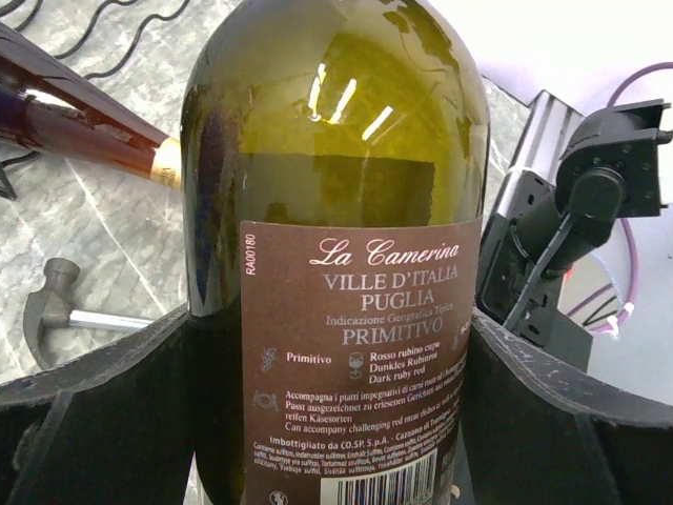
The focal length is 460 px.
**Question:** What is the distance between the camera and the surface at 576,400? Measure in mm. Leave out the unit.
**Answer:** 70

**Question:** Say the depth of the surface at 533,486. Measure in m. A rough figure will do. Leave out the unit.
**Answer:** 0.08

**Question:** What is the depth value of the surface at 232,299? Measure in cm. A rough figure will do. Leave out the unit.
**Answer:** 9

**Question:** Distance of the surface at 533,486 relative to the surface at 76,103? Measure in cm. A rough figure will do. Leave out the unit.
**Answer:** 30

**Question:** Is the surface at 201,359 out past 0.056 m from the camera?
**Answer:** yep

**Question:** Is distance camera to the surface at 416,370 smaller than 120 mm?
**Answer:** yep

